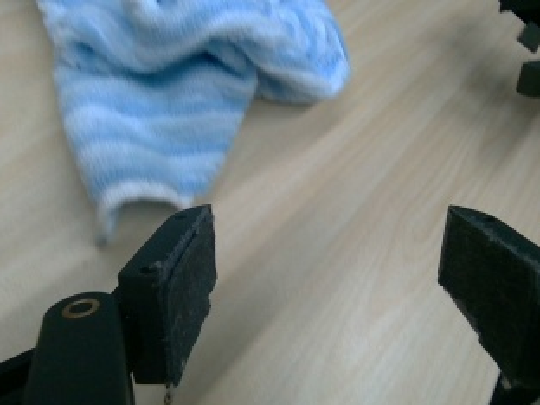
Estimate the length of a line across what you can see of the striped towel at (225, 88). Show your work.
True span ≈ 14.0 cm
Endpoints: (62, 123), (347, 63)
Apparent span = sqrt((347 - 62)^2 + (123 - 63)^2) = 291 px
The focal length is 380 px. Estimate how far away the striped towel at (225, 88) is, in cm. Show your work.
Depth = focal length * true span / apparent span = 380 * 14.0 / 291 = 18.3 cm
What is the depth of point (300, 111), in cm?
21.4
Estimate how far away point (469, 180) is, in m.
0.24
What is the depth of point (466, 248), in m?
0.09
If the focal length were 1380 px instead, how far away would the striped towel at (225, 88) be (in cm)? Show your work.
Depth = focal length * true span / apparent span = 1380 * 14.0 / 291 = 66.4 cm
